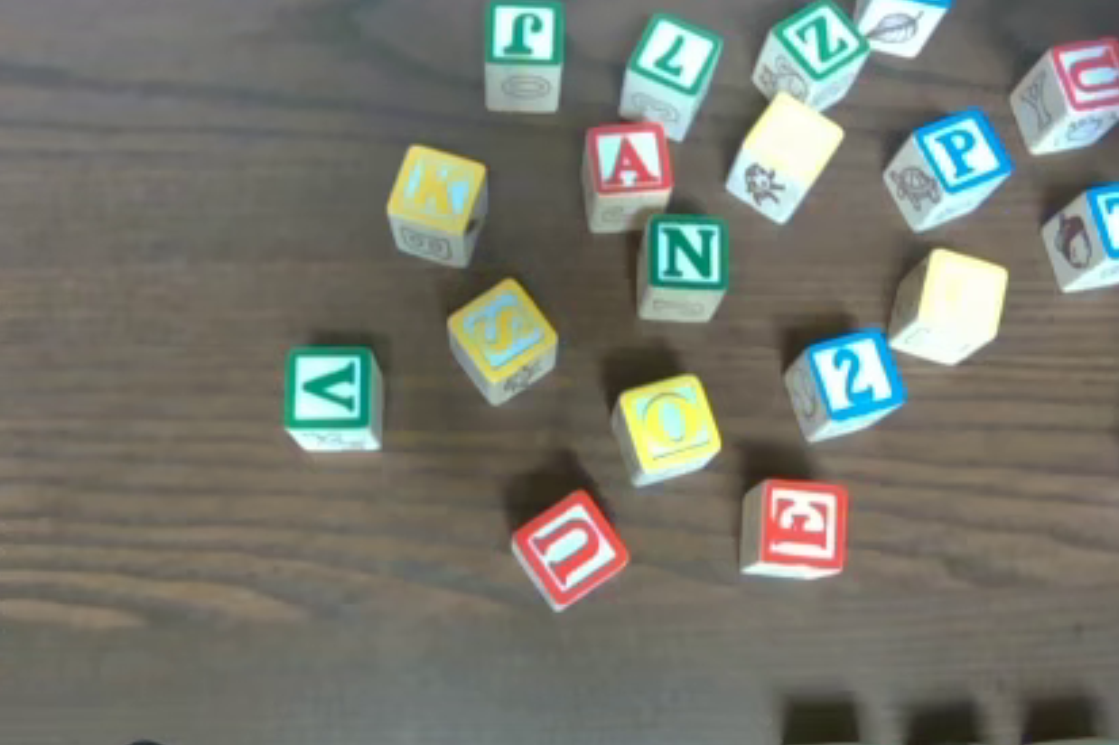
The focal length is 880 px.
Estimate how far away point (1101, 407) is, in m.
0.349
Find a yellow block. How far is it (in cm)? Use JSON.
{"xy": [440, 177], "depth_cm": 32.6}
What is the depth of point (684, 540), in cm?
33.2
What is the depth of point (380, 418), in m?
0.333
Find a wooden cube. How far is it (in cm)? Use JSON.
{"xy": [499, 331], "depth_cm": 31.5}
